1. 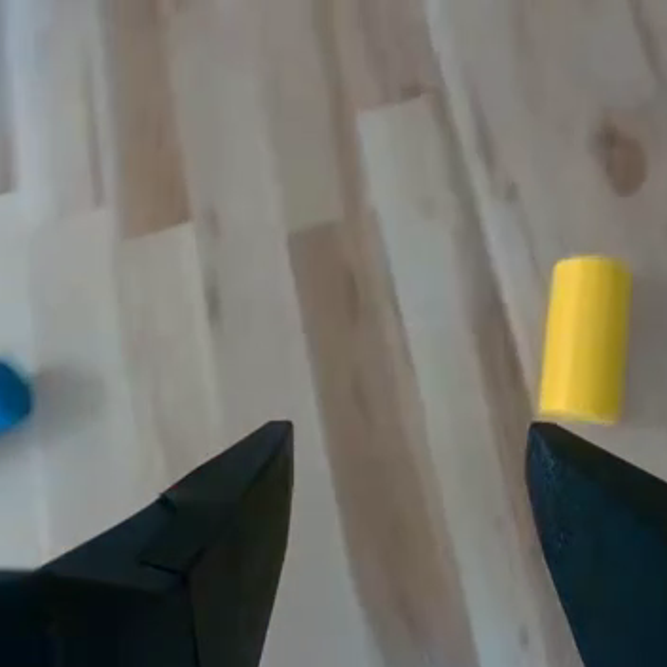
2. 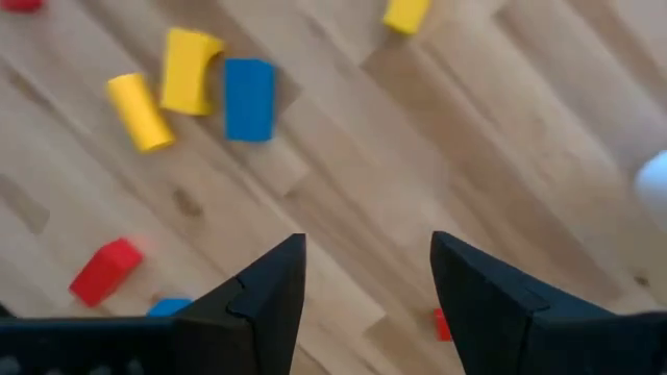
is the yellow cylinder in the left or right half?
left

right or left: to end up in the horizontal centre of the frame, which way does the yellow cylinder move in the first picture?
left

